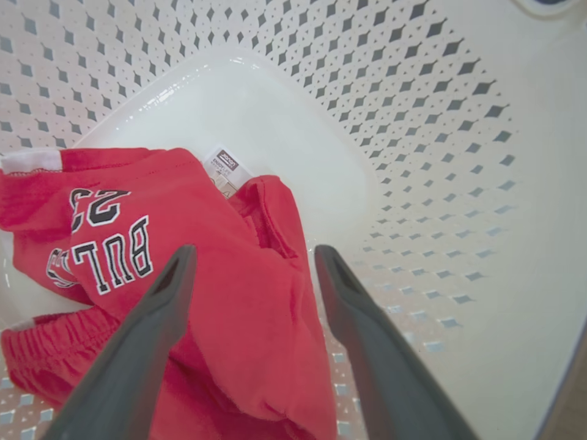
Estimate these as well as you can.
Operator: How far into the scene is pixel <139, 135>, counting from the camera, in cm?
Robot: Approx. 20.8 cm
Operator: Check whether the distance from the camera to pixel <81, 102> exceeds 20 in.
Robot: No
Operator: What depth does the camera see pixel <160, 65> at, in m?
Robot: Approx. 0.195 m
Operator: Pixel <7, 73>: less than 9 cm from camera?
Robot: No
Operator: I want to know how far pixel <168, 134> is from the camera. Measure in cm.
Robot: Approx. 21.3 cm
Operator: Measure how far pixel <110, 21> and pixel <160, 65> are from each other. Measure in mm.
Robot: Approx. 47 mm
